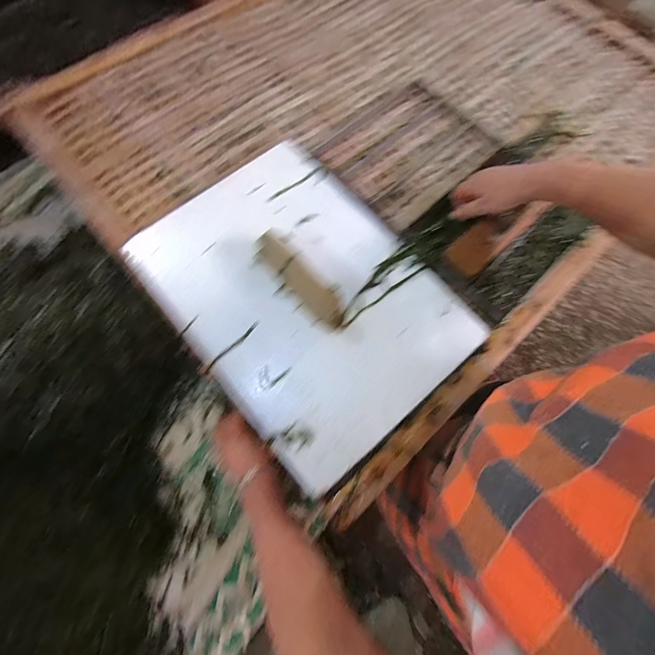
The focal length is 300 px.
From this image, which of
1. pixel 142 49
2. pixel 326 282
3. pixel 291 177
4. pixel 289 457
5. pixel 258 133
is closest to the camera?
pixel 289 457

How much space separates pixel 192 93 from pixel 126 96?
10.2 centimetres

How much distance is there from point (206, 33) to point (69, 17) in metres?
0.46

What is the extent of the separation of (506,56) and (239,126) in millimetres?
511

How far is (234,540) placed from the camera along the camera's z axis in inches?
16.85

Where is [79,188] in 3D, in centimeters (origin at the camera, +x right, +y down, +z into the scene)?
(-35.3, -19.7, 42.7)

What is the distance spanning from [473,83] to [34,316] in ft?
2.54

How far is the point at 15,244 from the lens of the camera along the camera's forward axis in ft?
1.79

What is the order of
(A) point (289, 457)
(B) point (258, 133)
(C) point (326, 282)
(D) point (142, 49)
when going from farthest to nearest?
(D) point (142, 49) > (B) point (258, 133) > (C) point (326, 282) > (A) point (289, 457)

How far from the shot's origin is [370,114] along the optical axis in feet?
1.64

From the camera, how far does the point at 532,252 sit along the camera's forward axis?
0.42 m

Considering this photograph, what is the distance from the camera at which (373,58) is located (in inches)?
21.44

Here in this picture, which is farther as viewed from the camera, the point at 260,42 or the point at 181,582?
the point at 260,42

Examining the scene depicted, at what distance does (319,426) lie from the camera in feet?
1.10

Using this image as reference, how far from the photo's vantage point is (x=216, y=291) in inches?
14.78

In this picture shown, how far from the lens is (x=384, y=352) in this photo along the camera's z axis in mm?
363

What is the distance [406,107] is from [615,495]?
57.5cm

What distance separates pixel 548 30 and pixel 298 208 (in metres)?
0.66

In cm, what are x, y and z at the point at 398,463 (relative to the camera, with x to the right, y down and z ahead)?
(8.0, 15.3, 34.0)

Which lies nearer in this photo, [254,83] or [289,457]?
[289,457]

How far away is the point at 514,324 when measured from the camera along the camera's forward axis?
390 millimetres

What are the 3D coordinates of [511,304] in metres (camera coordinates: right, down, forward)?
(0.238, -0.030, 0.388)

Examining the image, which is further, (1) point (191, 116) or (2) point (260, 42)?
(2) point (260, 42)
